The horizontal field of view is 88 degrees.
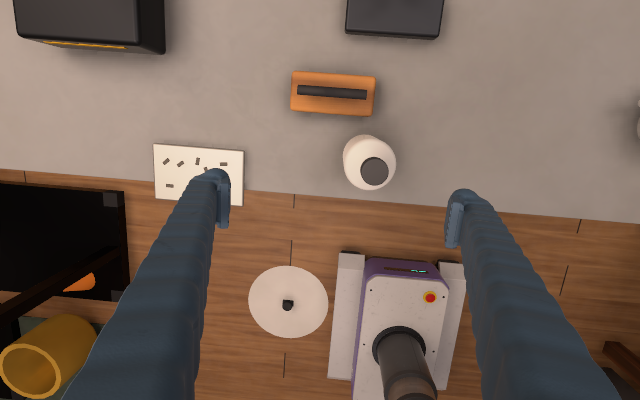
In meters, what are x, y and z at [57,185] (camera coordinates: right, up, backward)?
(-1.109, 0.061, -1.404)

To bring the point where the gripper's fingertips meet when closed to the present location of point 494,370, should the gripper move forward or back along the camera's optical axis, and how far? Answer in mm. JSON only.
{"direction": "back", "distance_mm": 203}

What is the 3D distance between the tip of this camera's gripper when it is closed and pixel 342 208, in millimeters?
1068

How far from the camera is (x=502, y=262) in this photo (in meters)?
0.148

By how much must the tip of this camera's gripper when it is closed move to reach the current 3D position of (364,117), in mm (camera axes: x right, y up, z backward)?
(57, 138, -240)

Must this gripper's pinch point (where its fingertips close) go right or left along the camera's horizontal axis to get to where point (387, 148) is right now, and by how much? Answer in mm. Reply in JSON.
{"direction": "right", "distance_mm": 71}

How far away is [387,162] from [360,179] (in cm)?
4.0

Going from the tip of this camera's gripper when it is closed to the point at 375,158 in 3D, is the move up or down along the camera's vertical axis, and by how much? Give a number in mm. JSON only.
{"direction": "up", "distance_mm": 51}

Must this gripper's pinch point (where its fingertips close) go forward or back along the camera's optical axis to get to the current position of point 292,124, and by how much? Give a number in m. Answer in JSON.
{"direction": "forward", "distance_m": 0.249}

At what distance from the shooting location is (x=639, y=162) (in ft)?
1.760

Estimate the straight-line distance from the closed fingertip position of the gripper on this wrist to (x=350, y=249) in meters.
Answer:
1.130

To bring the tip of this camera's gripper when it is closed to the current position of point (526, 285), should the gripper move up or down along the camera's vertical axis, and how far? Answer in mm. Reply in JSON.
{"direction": "down", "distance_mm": 29}

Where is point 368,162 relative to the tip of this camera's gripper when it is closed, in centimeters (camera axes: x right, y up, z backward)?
(4.0, 4.6, -7.8)

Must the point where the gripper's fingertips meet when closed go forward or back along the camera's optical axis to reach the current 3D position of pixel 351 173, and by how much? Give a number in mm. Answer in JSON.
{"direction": "forward", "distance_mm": 131}

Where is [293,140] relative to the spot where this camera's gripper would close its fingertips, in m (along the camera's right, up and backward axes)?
(-0.060, 0.103, -0.255)

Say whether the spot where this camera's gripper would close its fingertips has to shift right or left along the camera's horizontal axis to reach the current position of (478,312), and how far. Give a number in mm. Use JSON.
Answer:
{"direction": "right", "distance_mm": 50}

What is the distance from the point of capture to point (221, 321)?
60.06 inches

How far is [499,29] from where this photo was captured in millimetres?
502

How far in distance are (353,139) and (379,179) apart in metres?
0.144
